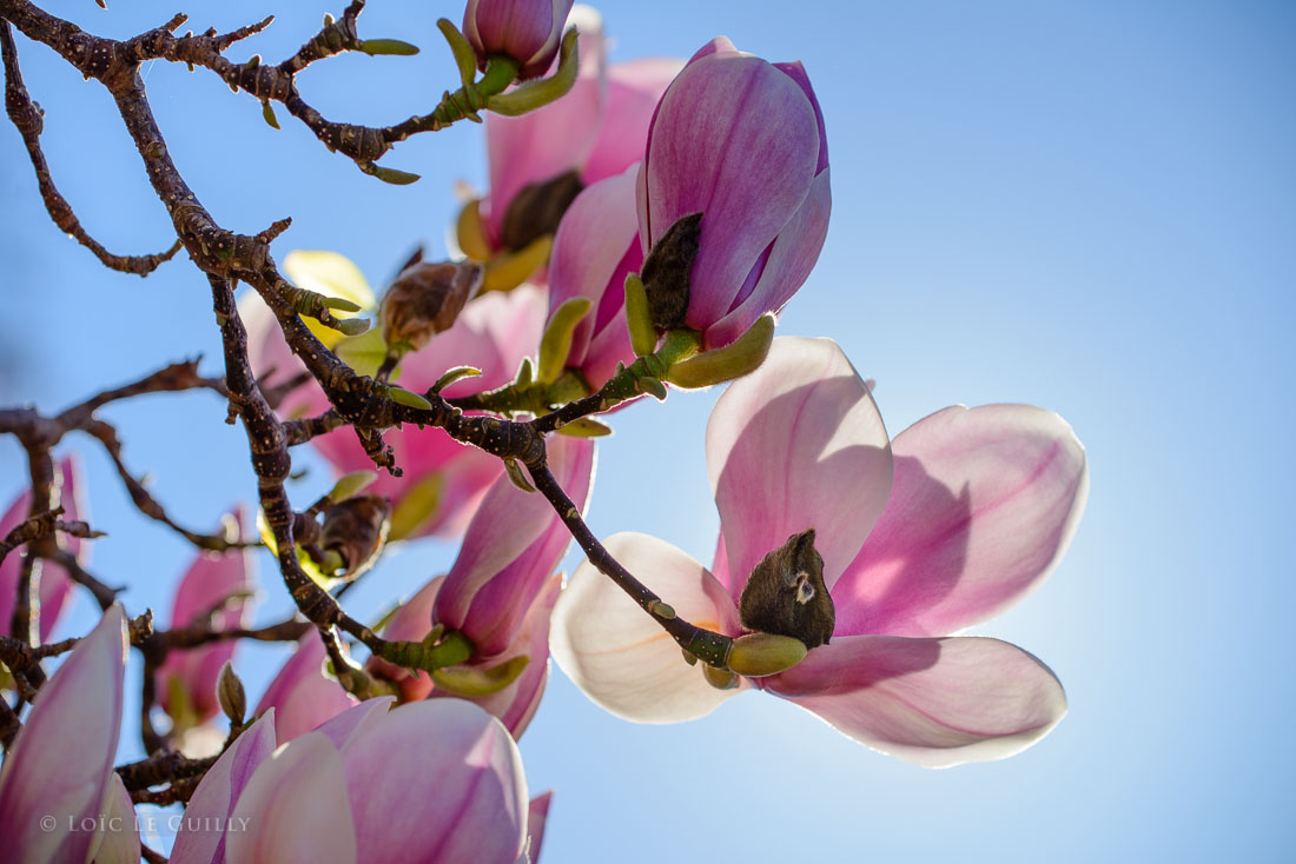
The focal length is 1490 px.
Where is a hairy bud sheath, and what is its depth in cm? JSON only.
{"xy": [789, 593], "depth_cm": 38.9}
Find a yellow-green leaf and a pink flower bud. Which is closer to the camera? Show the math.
Yellow-green leaf: at (560, 337), depth ≈ 45.5 cm
Pink flower bud: at (739, 183), depth ≈ 38.8 cm
Comparison: 38.8 < 45.5
Closer to the camera: pink flower bud
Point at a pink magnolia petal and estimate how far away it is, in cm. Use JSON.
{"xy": [927, 696], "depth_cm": 38.5}
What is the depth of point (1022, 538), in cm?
40.7
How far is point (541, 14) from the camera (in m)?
0.44
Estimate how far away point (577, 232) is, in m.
0.48
